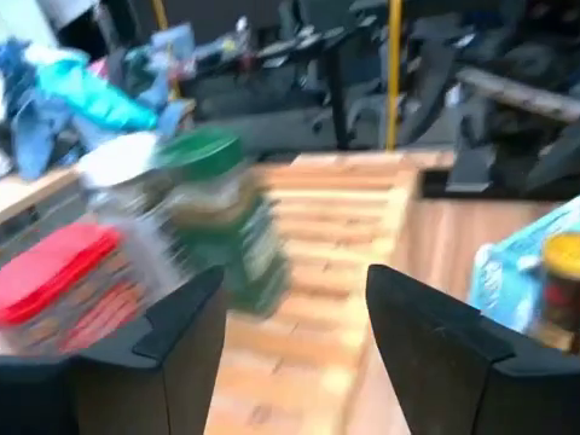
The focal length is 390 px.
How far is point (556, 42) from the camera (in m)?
0.274
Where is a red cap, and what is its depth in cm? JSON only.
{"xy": [6, 300], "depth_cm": 17.4}
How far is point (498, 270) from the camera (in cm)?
46.3
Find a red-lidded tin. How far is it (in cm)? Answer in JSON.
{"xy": [61, 296], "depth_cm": 17.6}
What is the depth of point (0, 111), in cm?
109.3
